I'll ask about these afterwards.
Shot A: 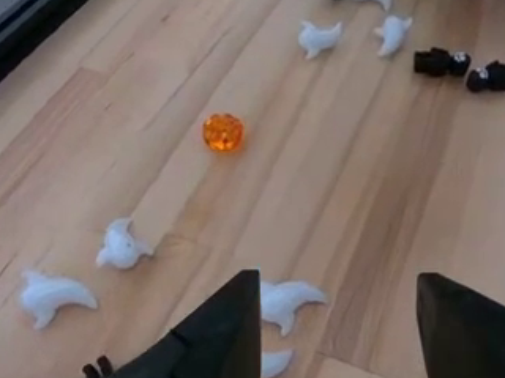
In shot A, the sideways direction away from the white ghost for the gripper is right.
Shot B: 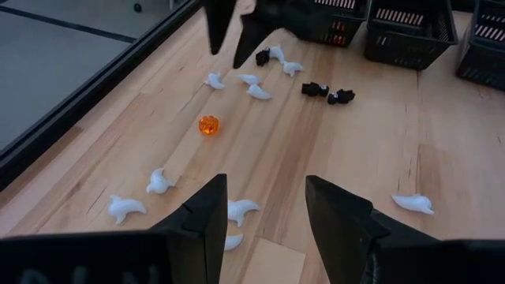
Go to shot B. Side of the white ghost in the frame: right.
